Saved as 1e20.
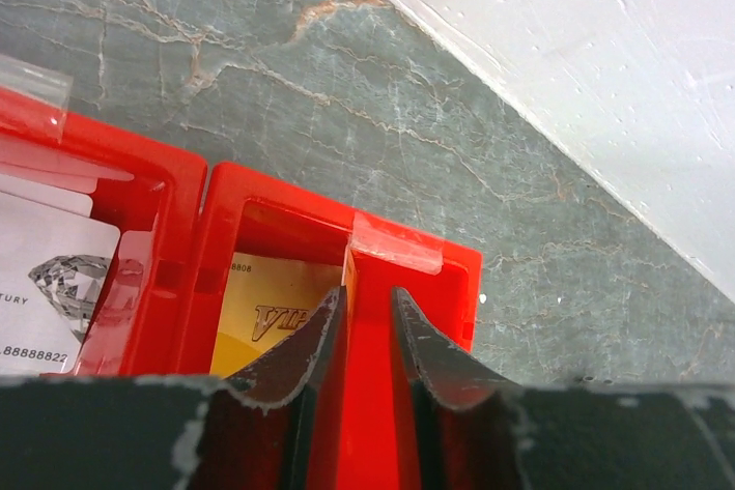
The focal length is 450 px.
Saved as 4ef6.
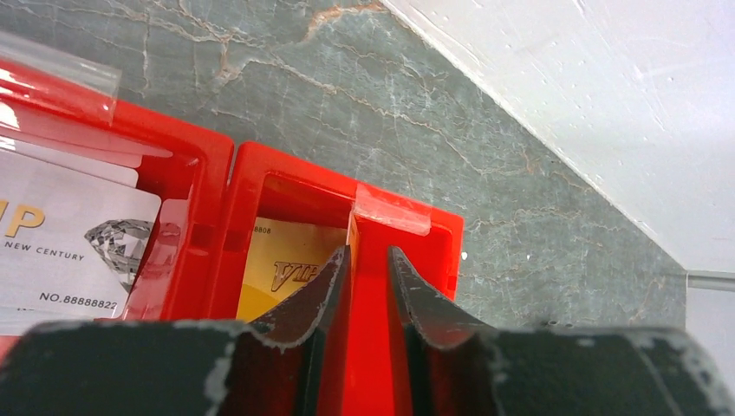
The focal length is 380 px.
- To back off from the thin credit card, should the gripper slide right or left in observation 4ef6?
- Right
